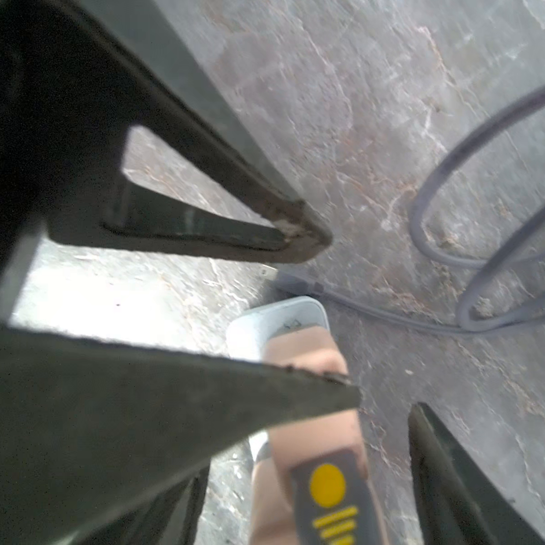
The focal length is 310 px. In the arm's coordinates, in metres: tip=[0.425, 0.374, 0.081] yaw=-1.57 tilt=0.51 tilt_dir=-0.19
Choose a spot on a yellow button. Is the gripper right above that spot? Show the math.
Yellow button: pixel (326, 479)
Going straight down, the gripper lands at: (305, 438)
Gap right in the picture ≈ 0.002 m
Gap up in the picture ≈ 0.004 m
Picture right, in the arm's axes = (cos(yaw), sin(yaw)) = (cos(-1.57), sin(-1.57)) = (0.001, -1.000)
Picture up, in the arm's axes = (-sin(yaw), cos(yaw)) = (1.000, 0.001)
Move = gap right × picture right + gap up × picture up = 0.002 × (0.001, -1.000) + 0.004 × (1.000, 0.001) = (0.004, -0.002) m
Goal = tip + move = (0.425, 0.374) + (0.004, -0.002) = (0.429, 0.372) m
Distance to move = √(0.004² + (-0.002)²) = 0.004 m
Lined up (within 0.02 m)? 0.004 < 0.02, so yes
